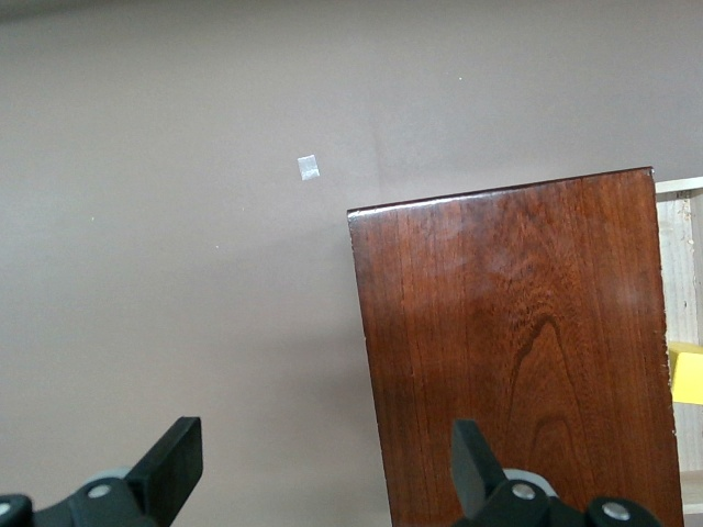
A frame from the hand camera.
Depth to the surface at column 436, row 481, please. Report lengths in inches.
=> 14.9 in.
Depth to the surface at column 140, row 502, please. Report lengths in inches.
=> 4.5 in.
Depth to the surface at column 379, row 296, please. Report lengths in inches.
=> 14.4 in.
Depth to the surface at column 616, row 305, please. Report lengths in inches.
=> 14.0 in.
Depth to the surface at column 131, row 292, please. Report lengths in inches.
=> 23.4 in.
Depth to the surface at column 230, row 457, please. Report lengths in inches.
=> 23.8 in.
